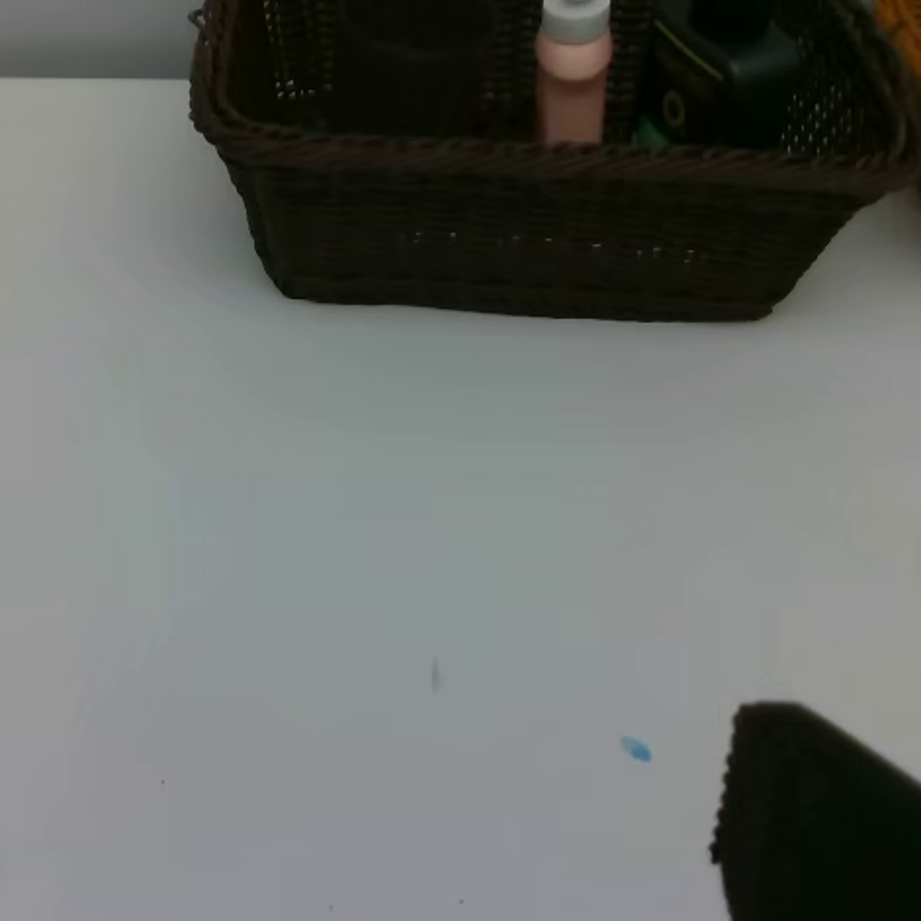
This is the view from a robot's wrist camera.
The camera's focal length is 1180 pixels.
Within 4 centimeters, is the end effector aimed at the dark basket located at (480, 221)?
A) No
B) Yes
A)
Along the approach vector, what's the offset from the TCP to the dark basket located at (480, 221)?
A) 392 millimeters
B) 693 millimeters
A)
